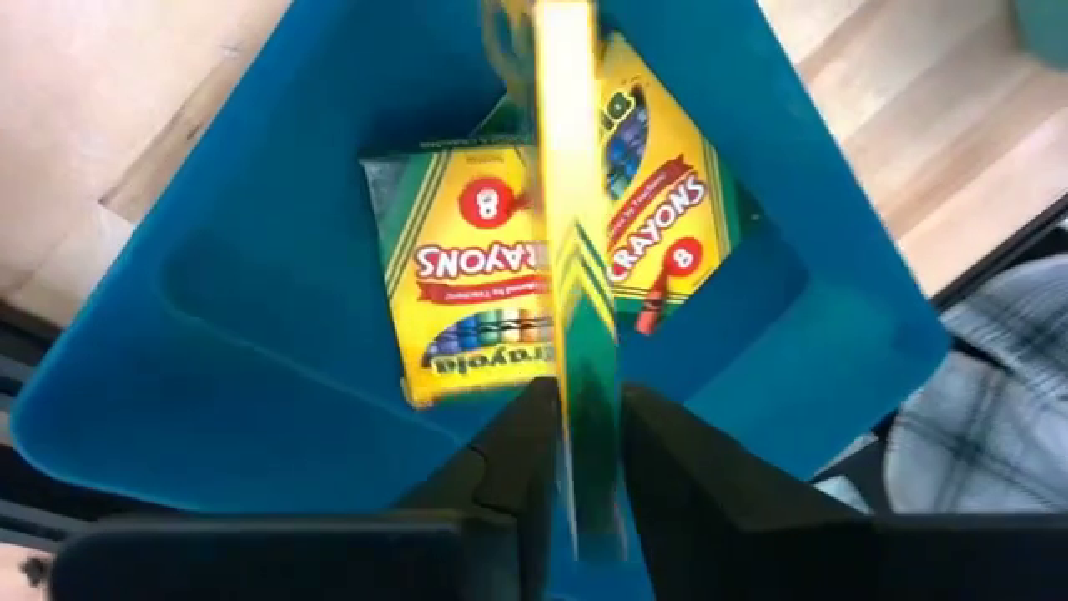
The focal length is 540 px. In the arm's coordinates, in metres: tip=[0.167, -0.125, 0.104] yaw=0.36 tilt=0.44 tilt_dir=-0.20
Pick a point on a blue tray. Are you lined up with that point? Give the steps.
Blue tray: pixel (219, 334)
Going straight down, the gripper lands at: (476, 234)
Offset right in the image: about -0.088 m
Offset up in the image: about -0.034 m
Image right, in the arm's axes = (cos(yaw), sin(yaw)) = (cos(0.36), sin(0.36)) = (0.936, 0.352)
Image up, in the arm's axes = (-sin(yaw), cos(yaw)) = (-0.352, 0.936)
Move = offset right * image right + offset up * image up = -0.088 * (0.936, 0.352) + (-0.034) * (-0.352, 0.936) = (-0.070, -0.063) m
Target = tip + move = (0.167, -0.125) + (-0.070, -0.063) = (0.097, -0.188) m
Distance to move = sqrt((-0.070)^2 + (-0.063)^2) = 0.094 m
Lined up (within 0.02 m)? 0.094 >= 0.02, so no
